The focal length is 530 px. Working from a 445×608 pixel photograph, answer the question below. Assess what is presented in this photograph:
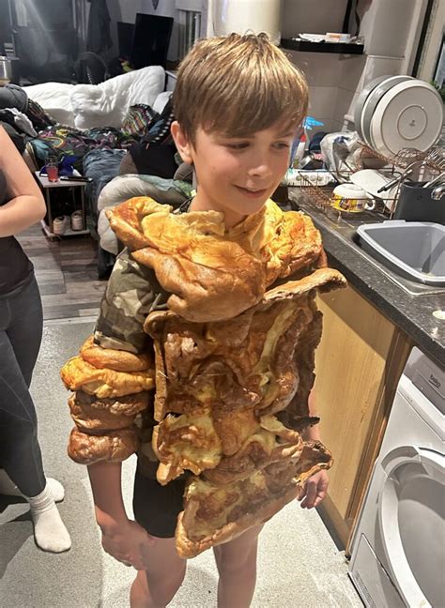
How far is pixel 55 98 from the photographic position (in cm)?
506

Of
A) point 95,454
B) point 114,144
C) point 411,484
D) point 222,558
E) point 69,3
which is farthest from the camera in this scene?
point 69,3

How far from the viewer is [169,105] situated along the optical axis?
3.65 metres

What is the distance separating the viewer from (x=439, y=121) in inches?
72.3

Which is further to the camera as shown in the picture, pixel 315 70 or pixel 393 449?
pixel 315 70

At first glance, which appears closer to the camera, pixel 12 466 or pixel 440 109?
pixel 12 466

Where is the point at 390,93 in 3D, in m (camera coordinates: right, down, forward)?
(0.59, -0.74, 1.84)

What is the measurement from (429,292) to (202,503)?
872 mm

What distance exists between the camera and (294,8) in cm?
222

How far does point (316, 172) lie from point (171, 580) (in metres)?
1.65

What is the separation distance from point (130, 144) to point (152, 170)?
4.67 ft

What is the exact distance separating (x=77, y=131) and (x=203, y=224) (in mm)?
4449

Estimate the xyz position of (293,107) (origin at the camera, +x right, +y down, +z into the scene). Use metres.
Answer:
(0.08, -0.23, 0.63)

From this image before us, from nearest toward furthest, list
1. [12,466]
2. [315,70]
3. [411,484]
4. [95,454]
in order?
[95,454] < [411,484] < [12,466] < [315,70]

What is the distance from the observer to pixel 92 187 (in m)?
3.62

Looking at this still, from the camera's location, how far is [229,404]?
2.37 ft

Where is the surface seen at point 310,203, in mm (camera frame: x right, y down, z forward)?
(329, -378, 1971)

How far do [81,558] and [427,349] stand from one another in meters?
1.18

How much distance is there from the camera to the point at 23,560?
1.57 m

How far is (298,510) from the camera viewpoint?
1.82 metres

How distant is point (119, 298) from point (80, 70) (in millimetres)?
5781

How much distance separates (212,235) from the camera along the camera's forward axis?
690 mm

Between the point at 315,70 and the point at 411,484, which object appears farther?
the point at 315,70
